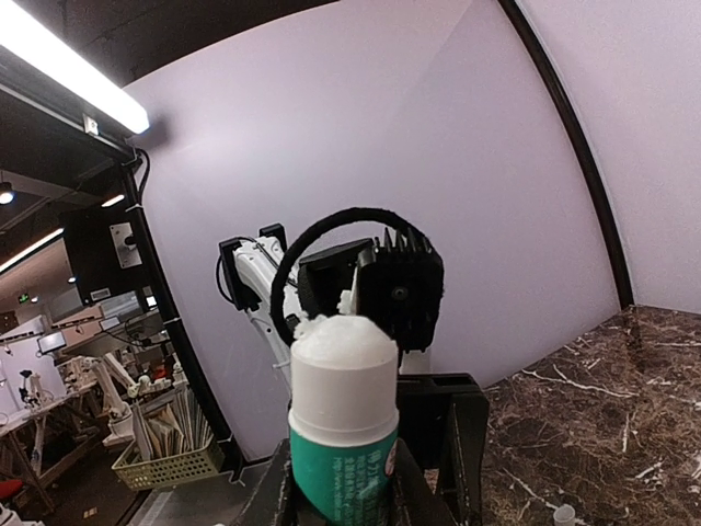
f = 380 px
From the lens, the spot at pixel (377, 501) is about 7.0 cm away.
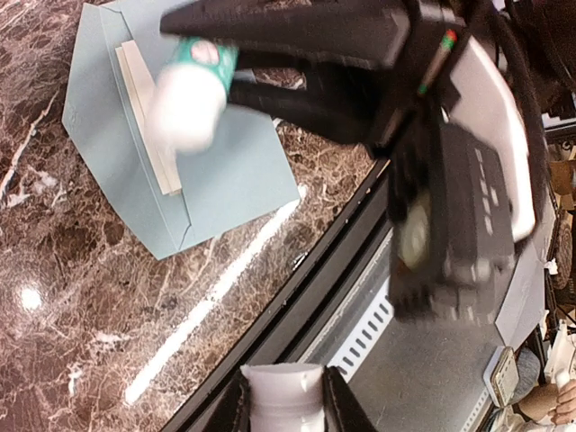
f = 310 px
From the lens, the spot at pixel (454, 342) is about 35.9 cm away.
